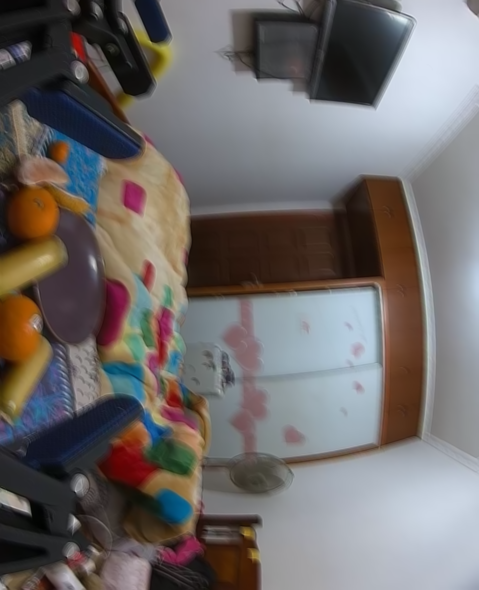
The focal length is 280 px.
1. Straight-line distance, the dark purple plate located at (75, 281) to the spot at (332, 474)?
228.8cm
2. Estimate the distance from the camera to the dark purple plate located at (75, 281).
37.5cm
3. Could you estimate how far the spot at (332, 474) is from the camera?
181.4cm
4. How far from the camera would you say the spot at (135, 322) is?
70.8cm
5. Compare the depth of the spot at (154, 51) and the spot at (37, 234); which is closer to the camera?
The spot at (37, 234)
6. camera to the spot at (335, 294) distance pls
230.0cm
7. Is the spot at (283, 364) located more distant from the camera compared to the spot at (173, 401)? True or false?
True
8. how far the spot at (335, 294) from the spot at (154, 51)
217.7cm
